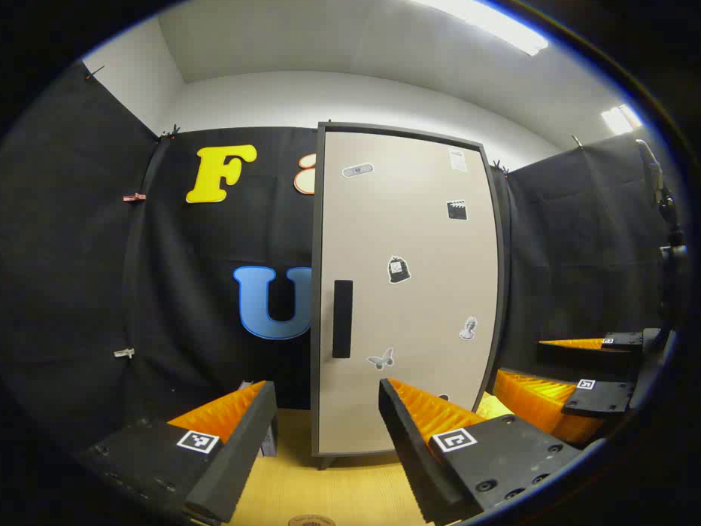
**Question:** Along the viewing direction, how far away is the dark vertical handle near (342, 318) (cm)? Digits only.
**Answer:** 36.8

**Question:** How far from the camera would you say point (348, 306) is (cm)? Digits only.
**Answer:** 37.0

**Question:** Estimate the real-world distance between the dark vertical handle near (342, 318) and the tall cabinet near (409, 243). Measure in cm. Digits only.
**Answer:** 19.0

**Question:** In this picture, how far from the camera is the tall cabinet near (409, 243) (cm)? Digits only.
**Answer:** 42.1

